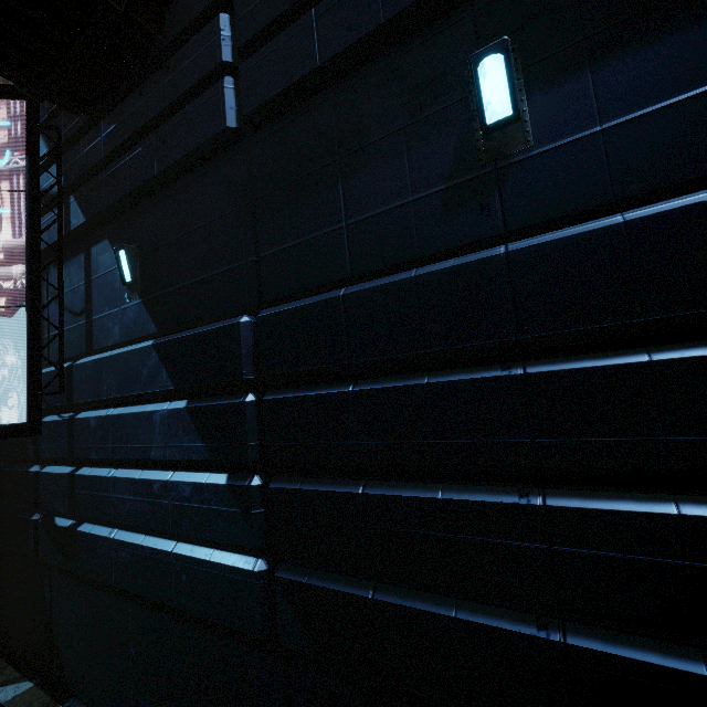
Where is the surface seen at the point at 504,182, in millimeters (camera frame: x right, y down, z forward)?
(1267, -1434, 2971)

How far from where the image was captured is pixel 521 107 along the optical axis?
291cm

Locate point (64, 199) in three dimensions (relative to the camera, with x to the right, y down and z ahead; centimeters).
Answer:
(-570, -304, 697)

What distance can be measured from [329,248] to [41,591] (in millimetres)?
8963

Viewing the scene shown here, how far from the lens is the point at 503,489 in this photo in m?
2.75

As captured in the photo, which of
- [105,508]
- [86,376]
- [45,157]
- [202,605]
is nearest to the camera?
[202,605]

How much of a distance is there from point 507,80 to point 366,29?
5.17ft

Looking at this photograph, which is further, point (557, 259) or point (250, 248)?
point (250, 248)

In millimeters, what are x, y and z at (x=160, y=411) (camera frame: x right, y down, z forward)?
(-2682, 807, 4918)

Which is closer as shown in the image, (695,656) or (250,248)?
(695,656)

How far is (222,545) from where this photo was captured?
4.30 metres

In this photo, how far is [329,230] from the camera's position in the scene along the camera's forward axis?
386 centimetres

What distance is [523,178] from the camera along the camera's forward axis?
290 centimetres

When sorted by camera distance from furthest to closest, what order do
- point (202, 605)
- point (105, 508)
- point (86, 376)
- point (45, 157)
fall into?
point (45, 157) > point (86, 376) > point (105, 508) > point (202, 605)

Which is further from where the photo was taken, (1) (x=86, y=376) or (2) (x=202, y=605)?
(1) (x=86, y=376)

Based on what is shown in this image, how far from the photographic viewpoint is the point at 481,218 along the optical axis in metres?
3.05

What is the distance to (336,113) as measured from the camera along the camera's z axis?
3877mm

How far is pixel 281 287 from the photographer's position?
4.18 metres

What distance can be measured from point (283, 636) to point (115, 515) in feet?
11.2

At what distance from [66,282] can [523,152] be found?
822 centimetres

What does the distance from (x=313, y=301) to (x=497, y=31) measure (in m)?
2.85

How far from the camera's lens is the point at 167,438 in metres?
4.82

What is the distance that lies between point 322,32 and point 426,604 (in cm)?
565
